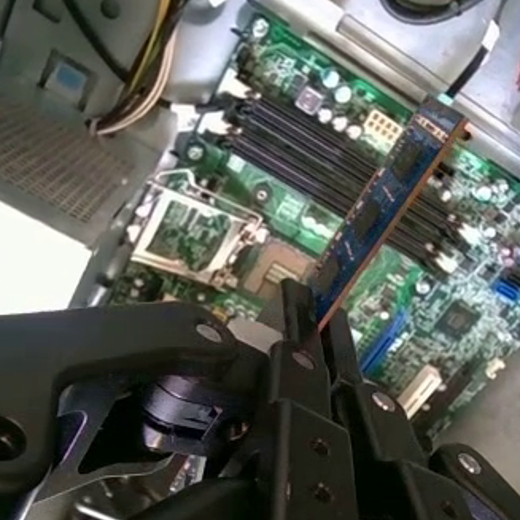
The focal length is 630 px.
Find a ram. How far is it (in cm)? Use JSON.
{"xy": [384, 204], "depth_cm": 15.0}
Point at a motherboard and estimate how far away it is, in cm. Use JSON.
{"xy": [471, 283], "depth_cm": 38.5}
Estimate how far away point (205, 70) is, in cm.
33.6
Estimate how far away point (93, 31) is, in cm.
32.6
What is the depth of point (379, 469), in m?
0.10
